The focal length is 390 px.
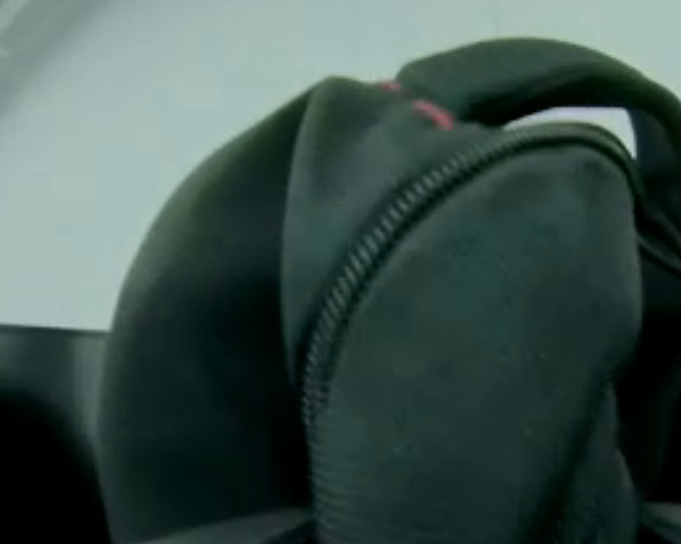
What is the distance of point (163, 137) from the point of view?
1.058 m

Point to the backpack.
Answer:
(462, 357)

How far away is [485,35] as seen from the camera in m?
0.678

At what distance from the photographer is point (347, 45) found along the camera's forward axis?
82.8cm

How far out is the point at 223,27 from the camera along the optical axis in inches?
42.01

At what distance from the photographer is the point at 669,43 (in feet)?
1.656
